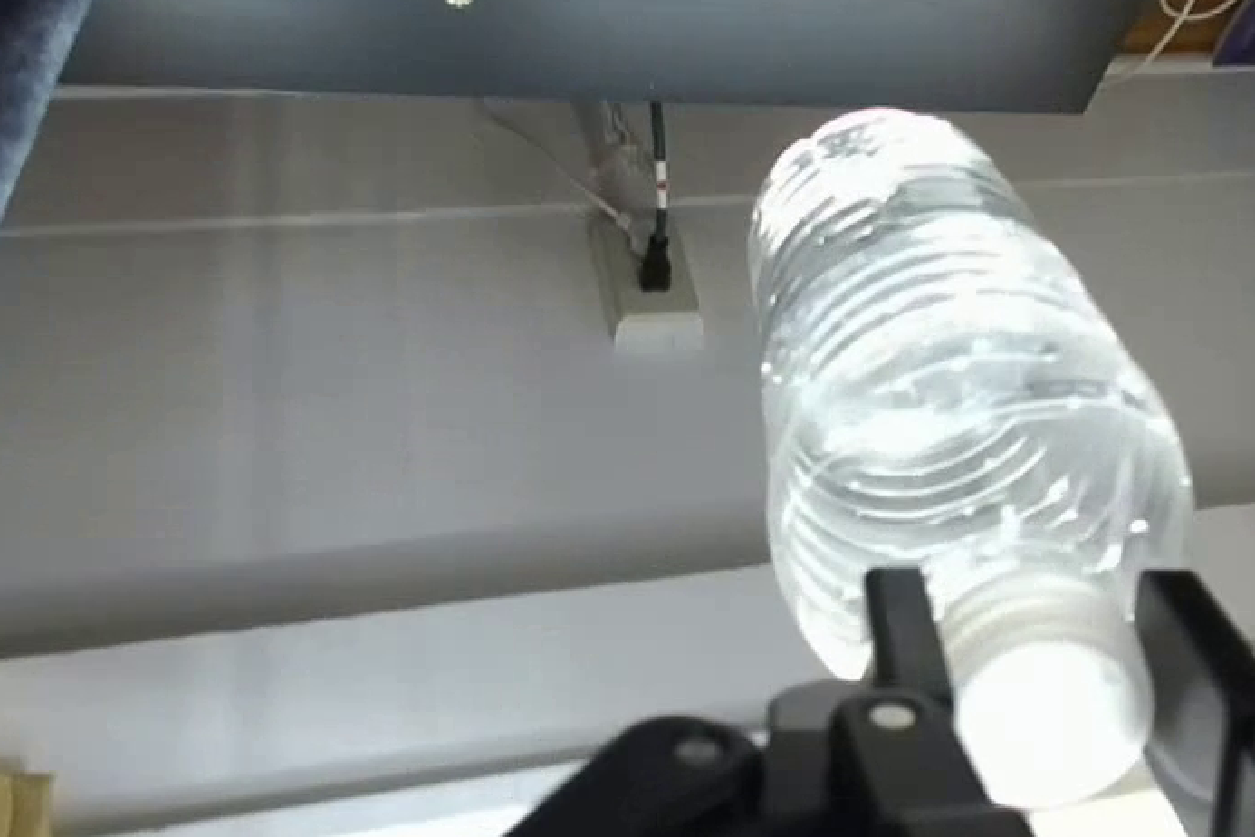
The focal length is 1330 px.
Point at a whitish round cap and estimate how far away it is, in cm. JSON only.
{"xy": [1060, 729], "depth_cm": 15.7}
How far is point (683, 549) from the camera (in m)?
0.88
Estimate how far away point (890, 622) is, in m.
0.15
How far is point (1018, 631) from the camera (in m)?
0.16
